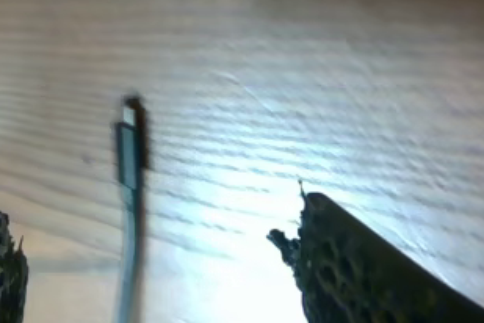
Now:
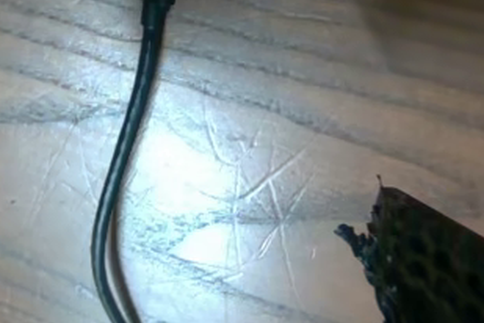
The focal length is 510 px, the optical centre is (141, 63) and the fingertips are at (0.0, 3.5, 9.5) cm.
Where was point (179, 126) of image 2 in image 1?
[169, 272]
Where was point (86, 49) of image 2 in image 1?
[97, 216]
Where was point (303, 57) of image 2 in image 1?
[248, 218]
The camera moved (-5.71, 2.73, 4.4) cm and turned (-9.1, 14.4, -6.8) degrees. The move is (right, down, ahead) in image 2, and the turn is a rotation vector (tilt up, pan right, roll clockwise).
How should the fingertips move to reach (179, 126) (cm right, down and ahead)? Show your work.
Same point in image 1: (169, 272)
Lens distortion: small
With the camera's turn undone = (169, 272) rotated by (9.1, -14.4, 6.8) degrees = (22, 180)
Shift in x = 22 - 179 = -157 px
Pixels from centre = 22 - 141 = -119 px
Depth = (focal length * move right - pixels from centre * move ahead) / shift = (510 * (-5.71) - (-119) * 4.4) / (-157) = (-2912.1 - (-523.6)) / (-157) = -2388.5 / (-157) = 15.2 cm
Right of the camera = (x - centre x) * depth / focal length = (179 - 141) * 15.2 / 510 = 1.1 cm
Down from the camera = (y - centre y) * depth / focal length = (126 - 63) * 15.2 / 510 = 1.9 cm
Offset = (right, down, depth) - fingertips = (1.1, 1.9, 15.2) - (0.0, 3.5, 9.5) = (1.1, -1.6, 5.7) cm
Between the fingers? no
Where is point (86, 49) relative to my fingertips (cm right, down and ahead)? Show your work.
Same point in image 1: (97, 216)
Lens distortion: small
With the camera's turn undone = (97, 216) rotated by (9.1, -14.4, 6.8) degrees = (-48, 123)
Shift in x = -48 - 86 = -134 px
Pixels from centre = -48 - 141 = -189 px
Depth = (focal length * move right - pixels from centre * move ahead) / shift = (510 * (-5.71) - (-189) * 4.4) / (-134) = (-2912.1 - (-831.6)) / (-134) = -2080.5 / (-134) = 15.5 cm
Right of the camera = (x - centre x) * depth / focal length = (86 - 141) * 15.5 / 510 = -1.7 cm
Down from the camera = (y - centre y) * depth / focal length = (49 - 63) * 15.5 / 510 = -0.4 cm
Offset = (right, down, depth) - fingertips = (-1.7, -0.4, 15.5) - (0.0, 3.5, 9.5) = (-1.7, -3.9, 6.0) cm
Between the fingers? no
